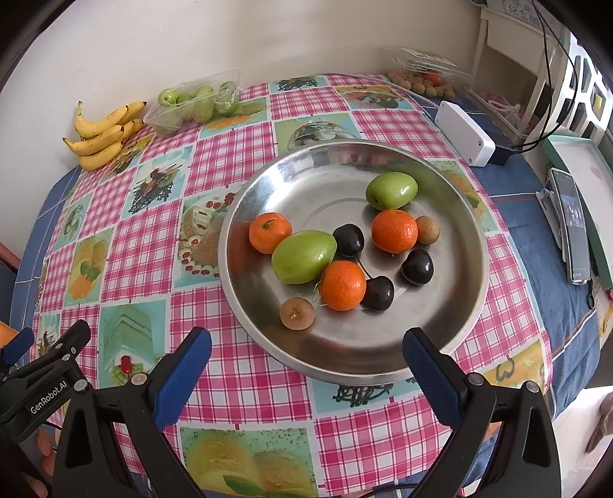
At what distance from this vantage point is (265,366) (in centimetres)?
17.1

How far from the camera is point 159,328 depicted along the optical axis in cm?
19.0

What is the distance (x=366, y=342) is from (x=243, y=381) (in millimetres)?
102

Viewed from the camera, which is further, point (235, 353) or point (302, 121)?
point (302, 121)

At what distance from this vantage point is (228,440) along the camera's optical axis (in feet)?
0.468

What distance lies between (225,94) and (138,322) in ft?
1.162

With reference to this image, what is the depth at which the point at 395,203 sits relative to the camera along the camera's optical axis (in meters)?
0.200

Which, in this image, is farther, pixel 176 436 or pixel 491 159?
pixel 491 159

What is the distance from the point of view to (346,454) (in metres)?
0.132

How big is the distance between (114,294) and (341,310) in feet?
0.844

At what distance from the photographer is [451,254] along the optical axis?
19.0cm

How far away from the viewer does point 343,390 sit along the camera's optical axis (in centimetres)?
15.8

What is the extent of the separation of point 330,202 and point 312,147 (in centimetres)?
6.4

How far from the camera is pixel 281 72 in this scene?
0.378 metres

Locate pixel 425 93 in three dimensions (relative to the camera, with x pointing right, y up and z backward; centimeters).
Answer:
(24.1, 34.1, -33.3)

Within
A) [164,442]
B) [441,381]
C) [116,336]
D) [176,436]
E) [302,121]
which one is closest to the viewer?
[164,442]

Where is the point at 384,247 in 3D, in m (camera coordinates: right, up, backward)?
(0.065, 0.013, -0.185)

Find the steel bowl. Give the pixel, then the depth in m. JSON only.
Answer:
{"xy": [470, 246], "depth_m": 0.174}
